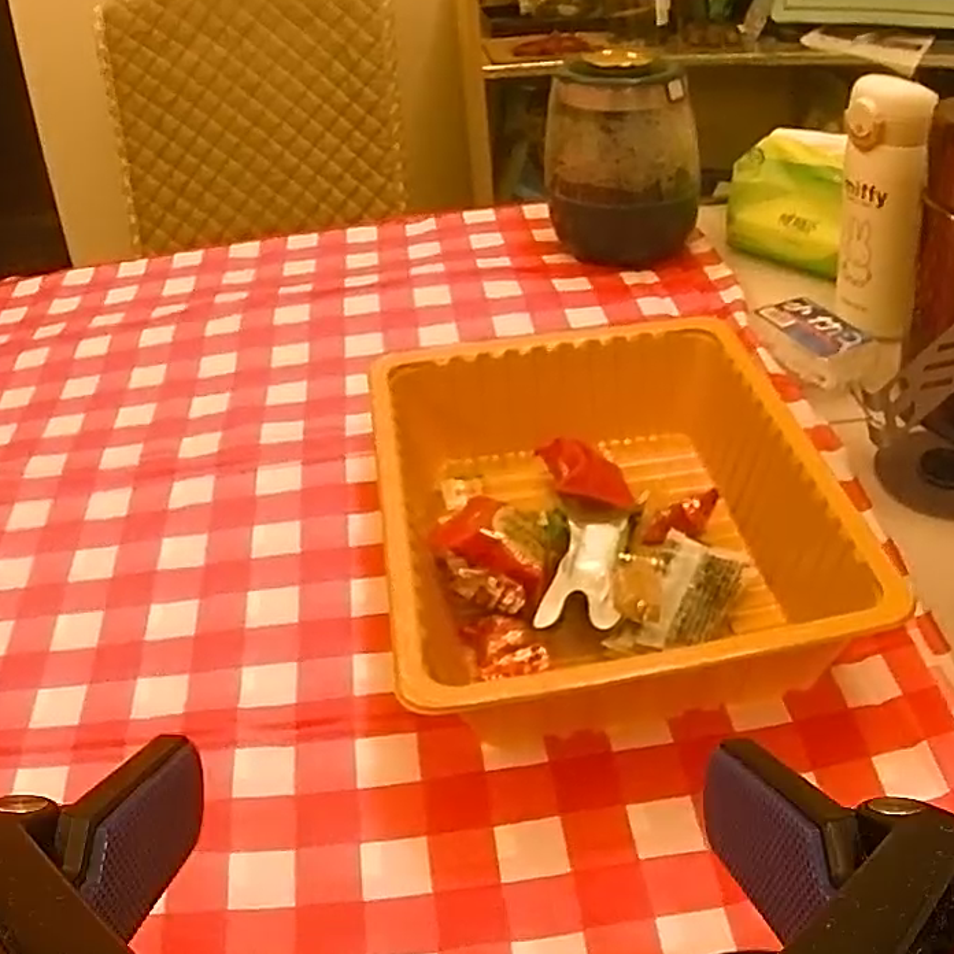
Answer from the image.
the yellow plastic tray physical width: 21 cm
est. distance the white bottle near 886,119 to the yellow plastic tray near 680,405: 24 cm
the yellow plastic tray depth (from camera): 61 cm
